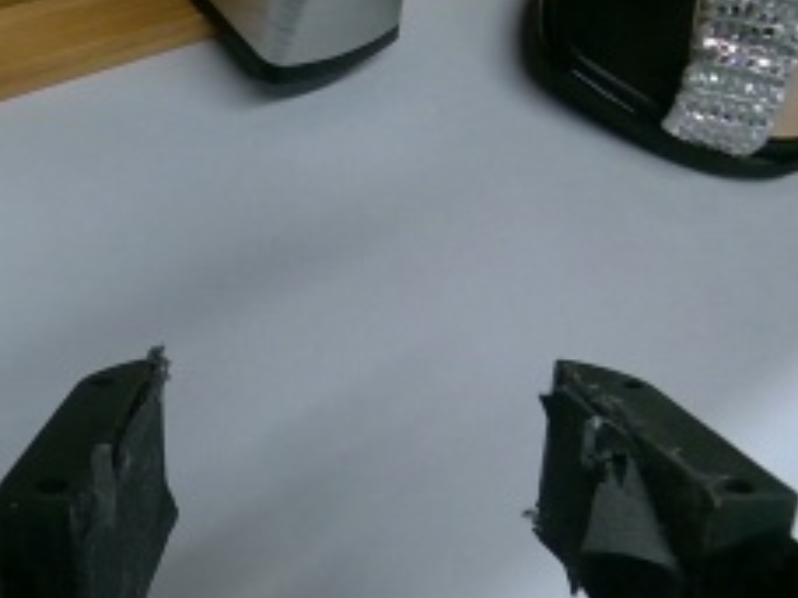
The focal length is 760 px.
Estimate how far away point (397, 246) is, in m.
0.211
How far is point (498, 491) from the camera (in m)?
0.188
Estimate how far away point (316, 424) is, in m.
0.184
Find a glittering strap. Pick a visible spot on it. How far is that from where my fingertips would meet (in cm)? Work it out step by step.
Where the fingertips would meet: at (359, 432), depth ≈ 11.4 cm
Glittering strap: at (750, 50), depth ≈ 22.3 cm
Ahead = object depth - fingertip depth = 22.3 - 11.4 = 10.9 cm
Right of the fingertips ≈ 12.6 cm
Down from the fingertips ≈ -10.6 cm
Total distance = √(ahead² + right² + down²) = √(10.9² + 12.6² + (-10.6)²) = 19.7 cm
